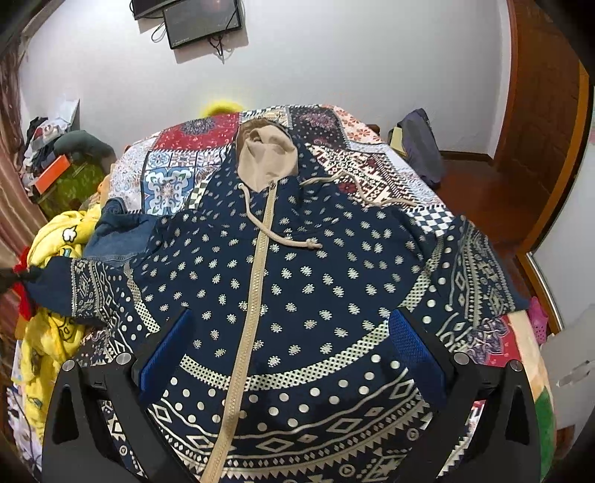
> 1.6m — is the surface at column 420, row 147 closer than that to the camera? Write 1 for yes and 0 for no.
1
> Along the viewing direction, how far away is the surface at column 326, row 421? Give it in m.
It's 0.145m away.
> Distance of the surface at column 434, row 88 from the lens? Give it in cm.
About 102.0cm.
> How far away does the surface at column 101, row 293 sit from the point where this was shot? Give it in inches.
Close to 10.8in.
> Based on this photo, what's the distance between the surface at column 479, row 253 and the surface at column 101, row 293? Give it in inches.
Roughly 22.6in in a straight line.
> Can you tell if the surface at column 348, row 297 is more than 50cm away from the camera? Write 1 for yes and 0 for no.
0
